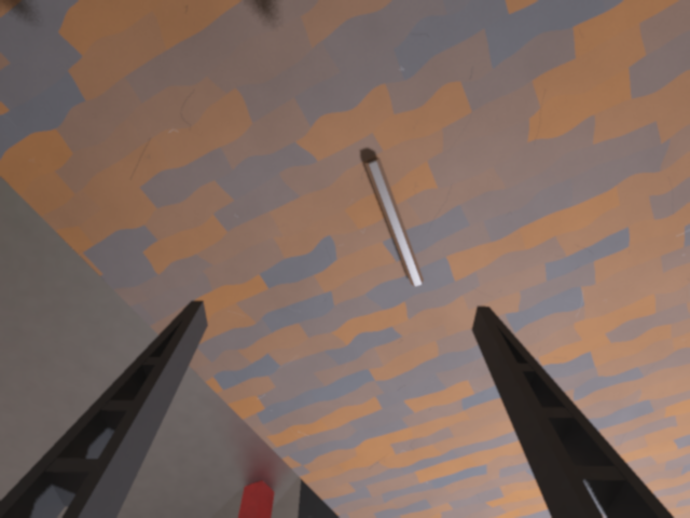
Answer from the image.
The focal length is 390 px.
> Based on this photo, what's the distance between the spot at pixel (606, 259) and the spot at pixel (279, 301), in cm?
Roughly 18.7 cm
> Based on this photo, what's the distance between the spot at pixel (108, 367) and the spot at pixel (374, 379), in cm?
Roughly 114.5 cm
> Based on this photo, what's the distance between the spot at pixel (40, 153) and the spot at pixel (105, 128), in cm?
Roughly 3.5 cm
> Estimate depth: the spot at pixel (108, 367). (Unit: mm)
Roughly 1127 mm
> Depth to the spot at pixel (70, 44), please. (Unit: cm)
Roughly 16.0 cm
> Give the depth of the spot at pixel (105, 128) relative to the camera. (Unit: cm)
Roughly 17.7 cm
